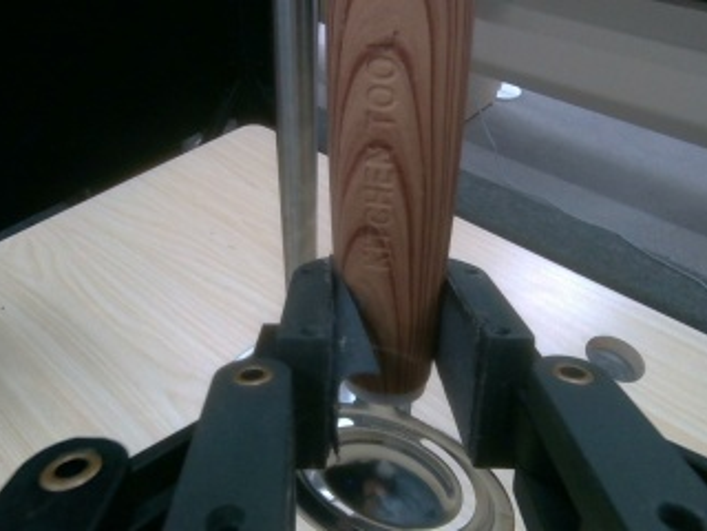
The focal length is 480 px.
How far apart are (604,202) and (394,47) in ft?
7.205

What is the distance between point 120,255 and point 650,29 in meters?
1.677

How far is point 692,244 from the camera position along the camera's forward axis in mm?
1842

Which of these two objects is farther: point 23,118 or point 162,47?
point 162,47

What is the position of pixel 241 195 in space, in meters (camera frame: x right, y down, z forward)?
(-0.134, -0.083, 0.573)

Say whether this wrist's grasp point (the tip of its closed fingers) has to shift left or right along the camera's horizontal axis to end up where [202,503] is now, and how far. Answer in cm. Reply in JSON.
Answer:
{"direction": "left", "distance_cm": 2.1}

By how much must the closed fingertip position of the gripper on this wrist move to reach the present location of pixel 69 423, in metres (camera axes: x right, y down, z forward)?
(-0.222, 0.114, 0.245)

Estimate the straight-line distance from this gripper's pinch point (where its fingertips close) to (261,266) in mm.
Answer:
389

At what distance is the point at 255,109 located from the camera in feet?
5.692

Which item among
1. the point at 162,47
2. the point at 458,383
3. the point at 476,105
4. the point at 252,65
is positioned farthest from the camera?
the point at 476,105

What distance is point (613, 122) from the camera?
251.9 cm

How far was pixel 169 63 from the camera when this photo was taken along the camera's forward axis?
1.438 m

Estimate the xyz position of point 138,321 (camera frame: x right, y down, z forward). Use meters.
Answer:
(-0.195, 0.051, 0.429)

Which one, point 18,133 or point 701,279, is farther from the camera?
point 701,279

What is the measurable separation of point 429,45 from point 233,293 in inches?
16.18

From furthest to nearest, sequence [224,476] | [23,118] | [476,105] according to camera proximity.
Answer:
[476,105], [23,118], [224,476]

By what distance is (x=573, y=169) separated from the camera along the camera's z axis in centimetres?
217.2

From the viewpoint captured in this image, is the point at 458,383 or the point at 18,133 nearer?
the point at 458,383

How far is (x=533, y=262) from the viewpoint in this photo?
0.520 metres

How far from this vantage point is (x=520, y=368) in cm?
7.7

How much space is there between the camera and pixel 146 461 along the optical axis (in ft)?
0.208

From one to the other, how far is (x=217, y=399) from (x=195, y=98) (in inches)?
67.02

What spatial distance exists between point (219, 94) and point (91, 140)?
49.9 cm

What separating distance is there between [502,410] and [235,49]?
1.780 metres

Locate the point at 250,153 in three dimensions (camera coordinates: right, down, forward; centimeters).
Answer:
(-13.8, -15.0, 64.0)

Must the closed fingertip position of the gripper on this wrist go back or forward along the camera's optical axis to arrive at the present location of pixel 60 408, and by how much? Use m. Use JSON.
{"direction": "forward", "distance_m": 0.253}

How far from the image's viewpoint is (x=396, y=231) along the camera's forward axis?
87 millimetres
